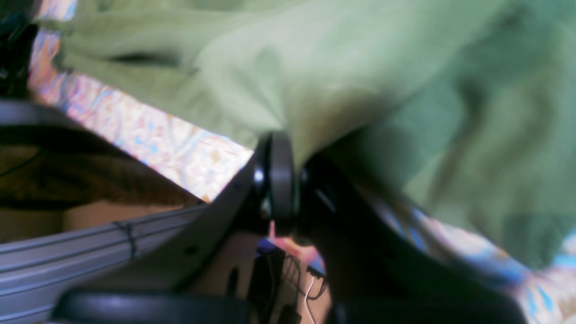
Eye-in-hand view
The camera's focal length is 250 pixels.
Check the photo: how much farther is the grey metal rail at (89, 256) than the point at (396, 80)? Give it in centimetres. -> 15.0 centimetres more distance.
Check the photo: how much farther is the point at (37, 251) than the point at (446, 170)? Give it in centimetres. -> 13.8 centimetres more distance.
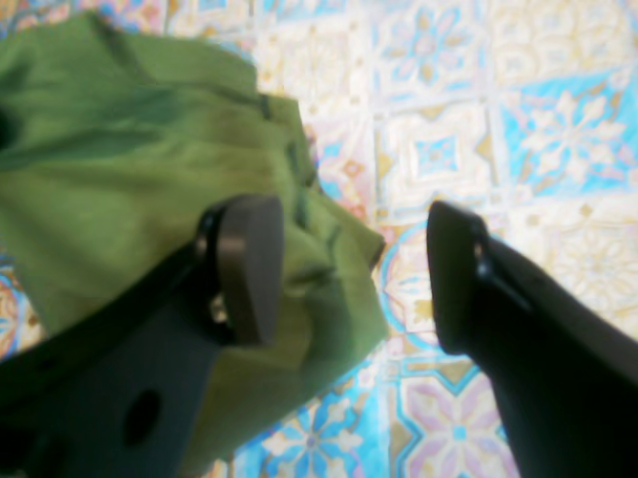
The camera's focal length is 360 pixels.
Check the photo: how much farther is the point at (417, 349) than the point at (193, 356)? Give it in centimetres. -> 14.1 centimetres more distance.
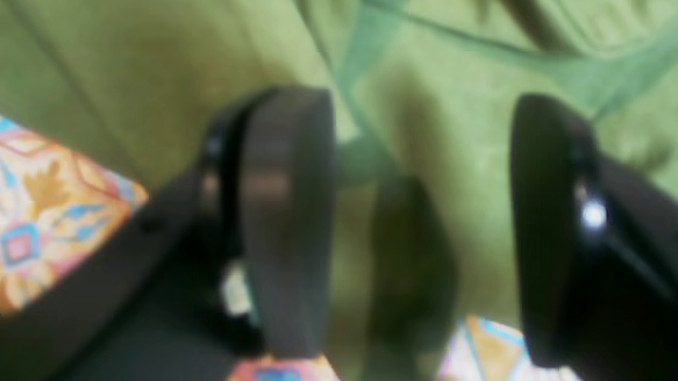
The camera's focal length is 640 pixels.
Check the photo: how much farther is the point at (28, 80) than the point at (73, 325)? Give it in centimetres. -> 15.5 centimetres more distance.
